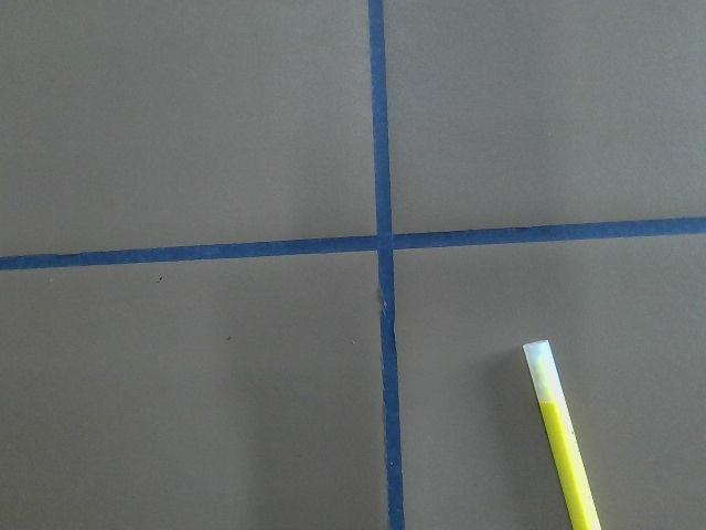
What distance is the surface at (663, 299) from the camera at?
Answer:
0.316 meters.
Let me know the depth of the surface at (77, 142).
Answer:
0.375 meters.
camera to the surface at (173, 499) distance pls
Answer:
0.349 meters.
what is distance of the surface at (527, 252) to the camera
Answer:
0.329 meters.
